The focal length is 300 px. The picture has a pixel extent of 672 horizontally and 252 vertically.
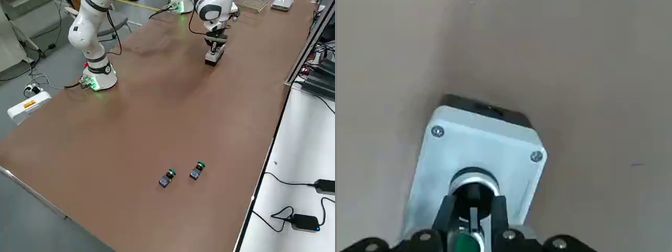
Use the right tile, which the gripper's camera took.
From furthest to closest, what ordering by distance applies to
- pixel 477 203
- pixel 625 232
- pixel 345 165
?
1. pixel 625 232
2. pixel 345 165
3. pixel 477 203

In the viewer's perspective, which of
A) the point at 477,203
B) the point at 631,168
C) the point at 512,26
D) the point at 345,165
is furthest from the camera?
the point at 631,168

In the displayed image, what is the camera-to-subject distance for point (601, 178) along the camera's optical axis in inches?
10.07

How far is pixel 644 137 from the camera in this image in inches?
9.72

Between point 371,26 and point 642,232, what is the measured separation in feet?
0.931

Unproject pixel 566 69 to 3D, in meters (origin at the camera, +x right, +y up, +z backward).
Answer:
(0.047, 0.043, -0.223)

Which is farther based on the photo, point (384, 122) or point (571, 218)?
point (571, 218)

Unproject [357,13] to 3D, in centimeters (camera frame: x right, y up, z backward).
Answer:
(-10.3, 7.8, -19.7)

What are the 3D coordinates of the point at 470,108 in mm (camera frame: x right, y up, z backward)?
(-24, 12, -202)

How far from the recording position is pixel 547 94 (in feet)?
0.749

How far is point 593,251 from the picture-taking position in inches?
4.02

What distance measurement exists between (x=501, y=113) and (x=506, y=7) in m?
0.075

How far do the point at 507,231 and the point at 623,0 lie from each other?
183 mm

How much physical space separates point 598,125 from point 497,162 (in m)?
0.109

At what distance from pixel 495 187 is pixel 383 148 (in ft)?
0.372

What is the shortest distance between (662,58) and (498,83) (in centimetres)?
12.7

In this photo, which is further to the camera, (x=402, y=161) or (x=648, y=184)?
(x=648, y=184)

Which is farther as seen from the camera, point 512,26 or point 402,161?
point 402,161

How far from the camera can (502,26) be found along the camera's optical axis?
0.209 meters

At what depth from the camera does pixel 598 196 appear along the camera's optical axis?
26.1cm

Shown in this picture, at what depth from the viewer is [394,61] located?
0.689 ft

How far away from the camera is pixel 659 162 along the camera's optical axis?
25.6 centimetres

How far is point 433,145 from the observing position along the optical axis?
0.530 feet
